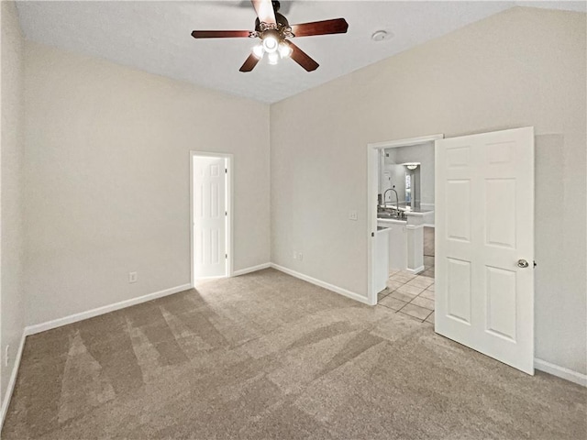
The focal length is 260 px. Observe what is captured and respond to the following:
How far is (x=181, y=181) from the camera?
3990 mm

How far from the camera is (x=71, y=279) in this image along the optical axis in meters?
3.12

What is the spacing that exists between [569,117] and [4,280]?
4.50 meters

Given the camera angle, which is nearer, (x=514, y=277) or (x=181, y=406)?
(x=181, y=406)

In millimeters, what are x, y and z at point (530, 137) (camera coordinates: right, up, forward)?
(1932, 676, 2143)

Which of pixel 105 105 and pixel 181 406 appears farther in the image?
pixel 105 105

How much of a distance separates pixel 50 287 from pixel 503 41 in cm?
525

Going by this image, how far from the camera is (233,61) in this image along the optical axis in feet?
11.0

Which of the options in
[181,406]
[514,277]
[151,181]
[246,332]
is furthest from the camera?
[151,181]

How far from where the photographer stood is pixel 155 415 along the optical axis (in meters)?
1.80

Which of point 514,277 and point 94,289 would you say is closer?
point 514,277

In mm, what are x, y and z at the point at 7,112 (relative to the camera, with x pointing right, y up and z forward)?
(-2275, 858, 2094)

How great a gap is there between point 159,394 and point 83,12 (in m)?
3.36

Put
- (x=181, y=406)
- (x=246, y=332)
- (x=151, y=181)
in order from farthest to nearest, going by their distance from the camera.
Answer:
(x=151, y=181) > (x=246, y=332) > (x=181, y=406)

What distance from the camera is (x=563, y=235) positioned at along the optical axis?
2127 millimetres

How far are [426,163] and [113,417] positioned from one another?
10194 mm

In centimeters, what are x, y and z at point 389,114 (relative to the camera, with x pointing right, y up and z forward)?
(118, 131, 324)

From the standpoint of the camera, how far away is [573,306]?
6.91 feet

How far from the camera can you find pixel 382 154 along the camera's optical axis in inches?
317

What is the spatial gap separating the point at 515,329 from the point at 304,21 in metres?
3.41

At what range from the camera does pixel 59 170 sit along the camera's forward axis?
118 inches

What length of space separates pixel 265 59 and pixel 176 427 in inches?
146

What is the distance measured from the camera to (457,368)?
2.26m
